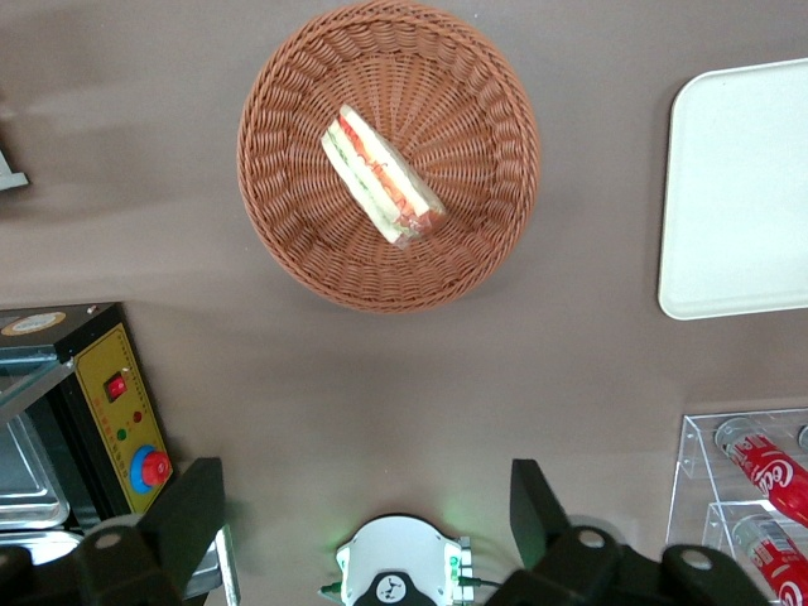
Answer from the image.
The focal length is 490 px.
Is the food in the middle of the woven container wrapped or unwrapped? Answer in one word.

Wrapped

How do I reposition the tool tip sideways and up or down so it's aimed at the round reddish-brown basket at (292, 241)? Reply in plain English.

The alignment correction needed for the round reddish-brown basket at (292, 241) in the gripper's frame is 0.109 m left and 0.064 m up.

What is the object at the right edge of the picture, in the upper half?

A white rectangular tray

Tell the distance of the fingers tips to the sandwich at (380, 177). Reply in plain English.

From the fingertips, the distance to the sandwich at (380, 177) comes to 0.321 m.

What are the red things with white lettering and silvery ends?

They are Coca-Cola bottles or cans.

